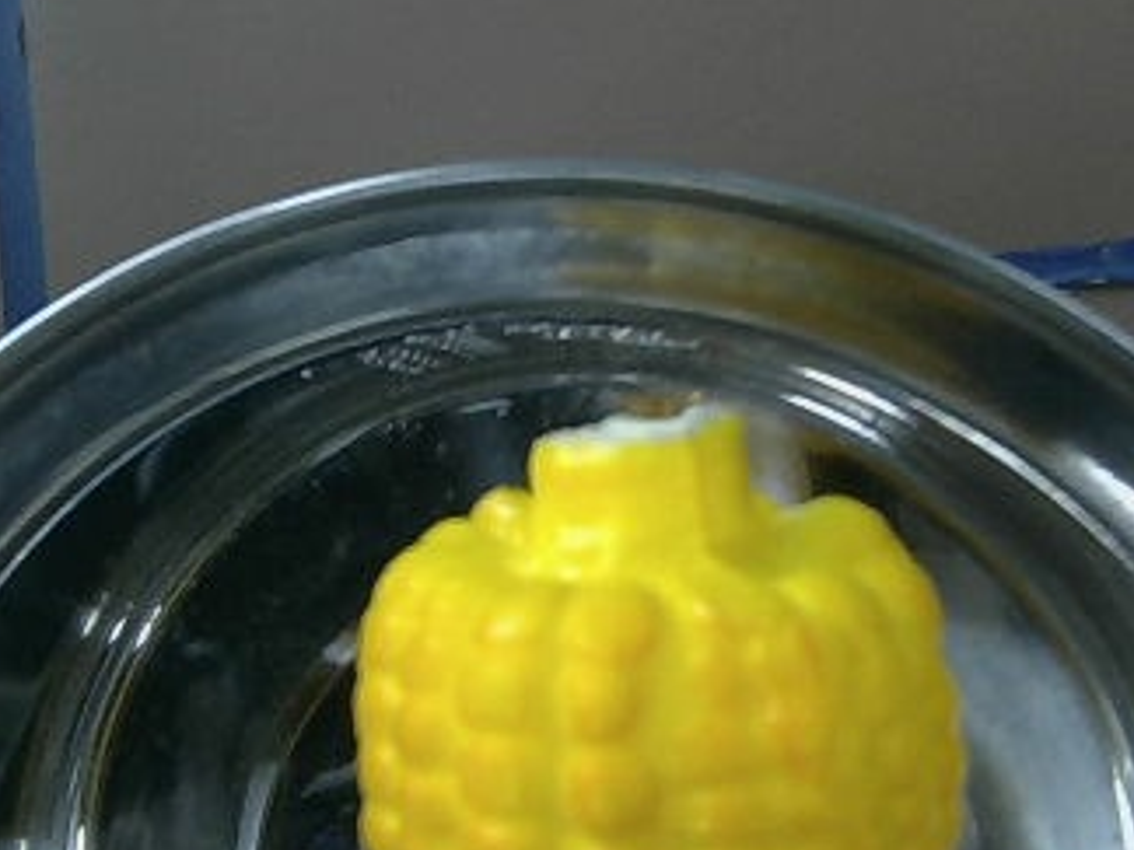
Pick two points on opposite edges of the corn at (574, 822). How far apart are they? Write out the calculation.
True size ≈ 4.3 cm
Edge pixels: (365, 822), (957, 822)
Size in pixels = 957 − 365 = 592 px
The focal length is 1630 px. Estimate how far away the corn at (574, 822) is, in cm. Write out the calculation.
Depth = focal length × true size / size in pixels = 1630 × 4.3 / 592 = 11.8 cm
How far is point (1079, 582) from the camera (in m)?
0.224
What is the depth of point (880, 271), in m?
0.201
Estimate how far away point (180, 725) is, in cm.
28.0
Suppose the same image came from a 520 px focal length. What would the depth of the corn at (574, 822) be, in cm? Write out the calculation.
Depth = focal length × true size / size in pixels = 520 × 4.3 / 592 = 3.8 cm
